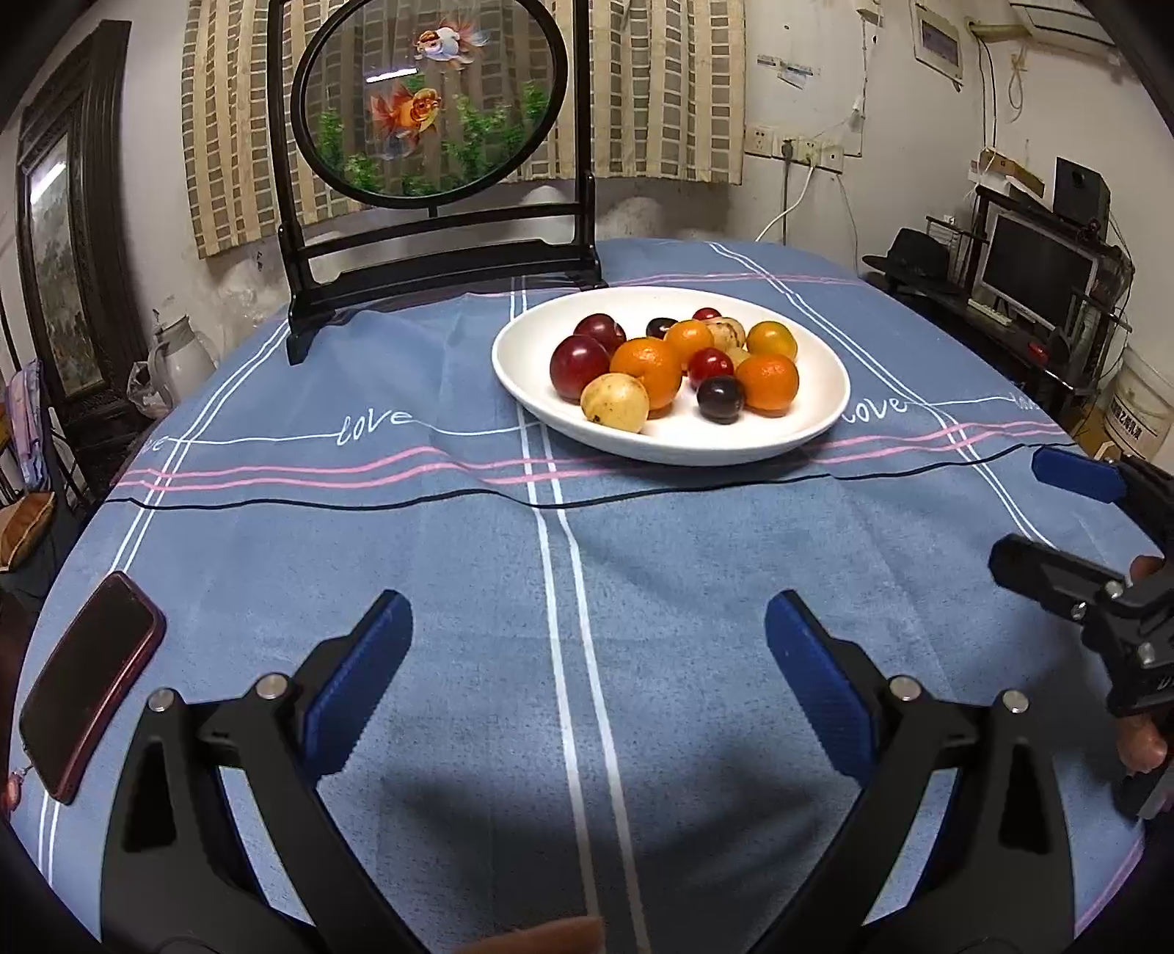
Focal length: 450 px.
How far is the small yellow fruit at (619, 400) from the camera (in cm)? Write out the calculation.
True size ≈ 3.8 cm
Edges: (583, 392), (649, 408)
Apparent size = sqrt((649 - 583)^2 + (408 - 392)^2) = 68 px
Distance from the camera = focal length * true size / apparent size = 450 * 3.8 / 68 = 25.1 cm
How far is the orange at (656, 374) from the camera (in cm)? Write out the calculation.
True size ≈ 4.3 cm
Edges: (624, 343), (676, 393)
Apparent size = sqrt((676 - 624)^2 + (393 - 343)^2) = 72 px
Distance from the camera = focal length * true size / apparent size = 450 * 4.3 / 72 = 26.9 cm
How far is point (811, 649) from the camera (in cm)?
8.4
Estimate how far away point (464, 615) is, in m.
0.180
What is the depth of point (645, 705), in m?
0.148
